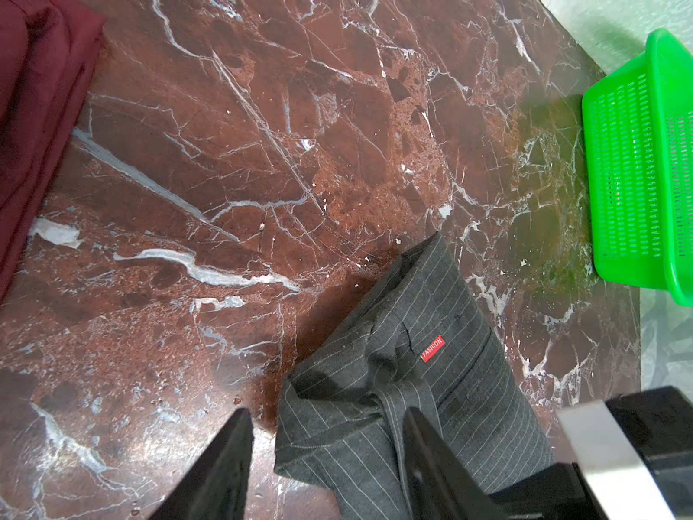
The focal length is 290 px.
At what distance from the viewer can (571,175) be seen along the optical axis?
19.60 inches

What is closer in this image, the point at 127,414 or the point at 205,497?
the point at 205,497

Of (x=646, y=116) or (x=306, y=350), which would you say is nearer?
(x=306, y=350)

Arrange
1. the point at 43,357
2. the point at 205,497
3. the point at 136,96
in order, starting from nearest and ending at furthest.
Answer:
1. the point at 205,497
2. the point at 43,357
3. the point at 136,96

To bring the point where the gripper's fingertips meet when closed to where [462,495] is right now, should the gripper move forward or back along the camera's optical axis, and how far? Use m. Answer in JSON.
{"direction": "back", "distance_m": 0.032}

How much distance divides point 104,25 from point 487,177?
1.288 feet

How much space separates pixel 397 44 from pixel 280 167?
7.61 inches

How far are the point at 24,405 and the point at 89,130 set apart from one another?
0.153 m

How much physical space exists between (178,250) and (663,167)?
0.595 metres

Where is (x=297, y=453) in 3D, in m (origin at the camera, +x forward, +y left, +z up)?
(0.177, 0.031, -0.110)

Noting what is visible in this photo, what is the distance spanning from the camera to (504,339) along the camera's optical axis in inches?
14.93

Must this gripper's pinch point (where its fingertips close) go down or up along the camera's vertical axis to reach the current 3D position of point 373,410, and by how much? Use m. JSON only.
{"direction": "down", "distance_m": 0.041}

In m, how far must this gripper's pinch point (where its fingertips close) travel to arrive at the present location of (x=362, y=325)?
0.133

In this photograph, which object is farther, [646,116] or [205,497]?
[646,116]

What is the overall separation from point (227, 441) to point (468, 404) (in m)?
0.246

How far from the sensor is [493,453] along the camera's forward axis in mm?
272

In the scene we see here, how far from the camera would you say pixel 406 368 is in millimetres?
233

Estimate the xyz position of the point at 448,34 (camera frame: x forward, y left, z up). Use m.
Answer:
(0.356, -0.120, 0.251)

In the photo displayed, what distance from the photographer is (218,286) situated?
0.206m

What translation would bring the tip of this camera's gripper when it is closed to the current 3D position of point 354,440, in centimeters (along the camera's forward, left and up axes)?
(9.1, -1.2, -5.6)

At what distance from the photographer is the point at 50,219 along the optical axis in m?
0.159

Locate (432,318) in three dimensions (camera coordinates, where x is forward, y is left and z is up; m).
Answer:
(0.252, -0.072, -0.046)

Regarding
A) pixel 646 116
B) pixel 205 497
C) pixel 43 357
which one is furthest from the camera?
pixel 646 116

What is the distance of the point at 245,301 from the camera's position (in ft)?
0.706

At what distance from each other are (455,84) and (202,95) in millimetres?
292

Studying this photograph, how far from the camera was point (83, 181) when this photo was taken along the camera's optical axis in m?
0.168

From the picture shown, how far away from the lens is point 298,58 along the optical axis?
9.85 inches
